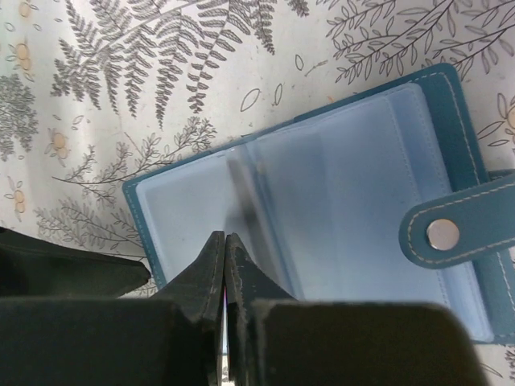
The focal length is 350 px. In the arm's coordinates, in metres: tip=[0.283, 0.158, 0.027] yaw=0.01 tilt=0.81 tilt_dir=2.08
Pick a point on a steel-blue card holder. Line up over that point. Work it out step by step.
Steel-blue card holder: pixel (249, 176)
Going straight down, the gripper lands at: (246, 227)
Error right in the image ≈ 0.004 m
Error up in the image ≈ 0.026 m
Image right, in the arm's axes = (cos(yaw), sin(yaw)) = (cos(0.01), sin(0.01)) = (1.000, 0.010)
Image up, in the arm's axes = (-sin(yaw), cos(yaw)) = (-0.010, 1.000)
Move = error right × image right + error up × image up = 0.004 × (1.000, 0.010) + 0.026 × (-0.010, 1.000) = (0.004, 0.026) m
Target = tip + move = (0.283, 0.158) + (0.004, 0.026) = (0.287, 0.184) m
Length of the move = √(0.004² + 0.026²) = 0.026 m
Lined up before moving (within 0.02 m)? 0.026 ≥ 0.02, so no
